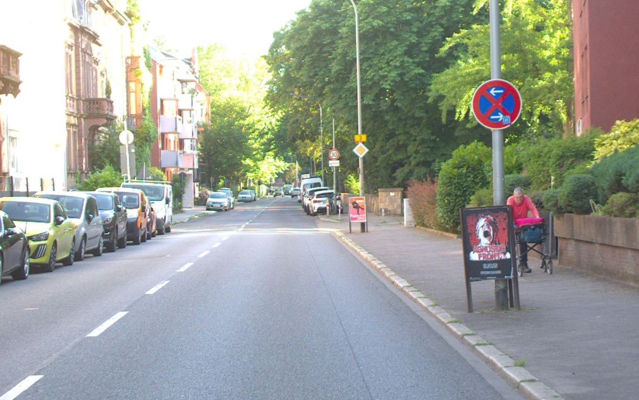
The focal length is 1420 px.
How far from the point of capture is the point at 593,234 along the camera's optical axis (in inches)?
895

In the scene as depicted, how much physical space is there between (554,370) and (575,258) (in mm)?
13234

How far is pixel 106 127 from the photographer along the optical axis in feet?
241

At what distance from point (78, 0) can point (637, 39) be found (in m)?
34.5

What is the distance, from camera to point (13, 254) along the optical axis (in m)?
23.8

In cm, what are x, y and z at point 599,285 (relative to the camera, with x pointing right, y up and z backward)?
(395, -120, -2009)

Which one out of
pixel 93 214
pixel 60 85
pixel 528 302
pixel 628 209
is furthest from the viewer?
pixel 60 85

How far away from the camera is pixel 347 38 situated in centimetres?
7457

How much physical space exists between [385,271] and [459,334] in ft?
38.8

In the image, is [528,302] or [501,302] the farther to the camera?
[501,302]

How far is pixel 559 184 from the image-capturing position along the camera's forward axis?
2803 centimetres

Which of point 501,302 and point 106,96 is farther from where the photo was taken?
point 106,96

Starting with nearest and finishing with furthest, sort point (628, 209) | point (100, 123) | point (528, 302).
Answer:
point (528, 302) → point (628, 209) → point (100, 123)

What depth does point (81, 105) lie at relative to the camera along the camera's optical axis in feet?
221

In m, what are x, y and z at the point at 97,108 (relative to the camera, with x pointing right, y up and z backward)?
(-11.11, 4.52, -70.72)

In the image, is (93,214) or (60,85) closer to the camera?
(93,214)

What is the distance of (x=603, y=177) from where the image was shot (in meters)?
22.8

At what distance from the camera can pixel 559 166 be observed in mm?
28072

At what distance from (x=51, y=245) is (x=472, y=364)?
16.5 metres

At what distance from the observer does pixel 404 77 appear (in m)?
69.9

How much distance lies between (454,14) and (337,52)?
7.36m

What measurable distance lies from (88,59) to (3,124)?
19428 millimetres

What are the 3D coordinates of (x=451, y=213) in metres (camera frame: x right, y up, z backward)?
(3.79, -0.39, -40.87)
